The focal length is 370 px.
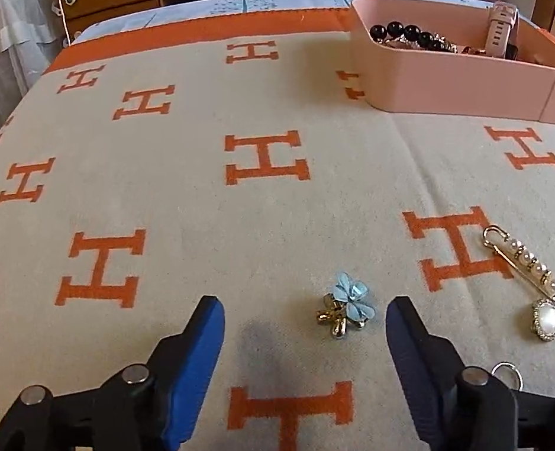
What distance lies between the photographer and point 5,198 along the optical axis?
202mm

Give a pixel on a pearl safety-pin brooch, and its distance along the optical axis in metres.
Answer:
[527, 270], 0.141 metres

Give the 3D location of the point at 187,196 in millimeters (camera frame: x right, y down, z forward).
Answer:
(-48, -15, 188)

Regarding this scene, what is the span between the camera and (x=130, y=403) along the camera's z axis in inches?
2.65

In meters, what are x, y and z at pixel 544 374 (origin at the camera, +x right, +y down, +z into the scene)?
(0.109, 0.063, 0.111)

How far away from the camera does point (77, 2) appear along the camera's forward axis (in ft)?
2.67

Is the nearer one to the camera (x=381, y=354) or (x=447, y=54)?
(x=381, y=354)

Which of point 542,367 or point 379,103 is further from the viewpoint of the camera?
point 379,103

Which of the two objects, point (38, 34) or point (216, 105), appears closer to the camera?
point (216, 105)

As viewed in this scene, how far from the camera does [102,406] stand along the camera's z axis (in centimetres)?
6.5

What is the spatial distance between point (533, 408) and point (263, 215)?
0.463 ft

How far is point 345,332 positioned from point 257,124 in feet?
0.47

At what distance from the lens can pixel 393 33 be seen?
270mm

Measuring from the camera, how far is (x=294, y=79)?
0.26m

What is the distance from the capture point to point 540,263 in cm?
14.1

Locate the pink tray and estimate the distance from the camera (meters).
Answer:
[455, 90], 0.207 meters

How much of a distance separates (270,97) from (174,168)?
0.288 ft

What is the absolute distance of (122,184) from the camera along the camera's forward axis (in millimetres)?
199

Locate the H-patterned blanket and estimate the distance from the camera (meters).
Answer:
(161,179), 0.198 meters
